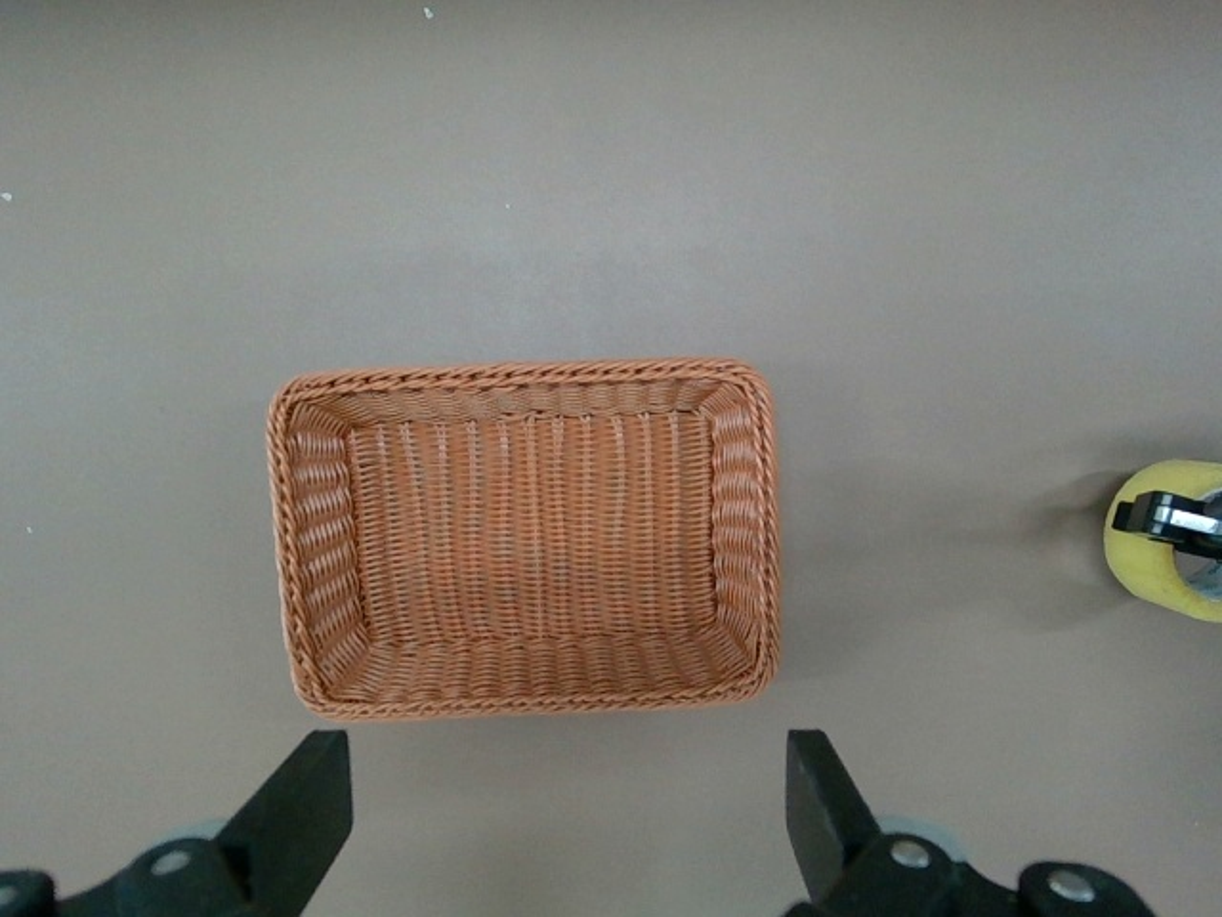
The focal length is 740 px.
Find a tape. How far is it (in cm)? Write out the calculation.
Location: (1146, 566)
Endpoints: (1161, 463), (1161, 606)
Span in pixels = 606 - 463 = 143 px
Actual span: about 10.8 cm
Distance from the camera = focal length * actual span / span in pixels = 740 * 10.8 / 143 = 55.9 cm
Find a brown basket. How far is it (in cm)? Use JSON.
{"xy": [514, 373], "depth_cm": 50.0}
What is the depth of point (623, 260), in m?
0.550
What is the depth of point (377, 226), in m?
0.540
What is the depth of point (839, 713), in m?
0.593
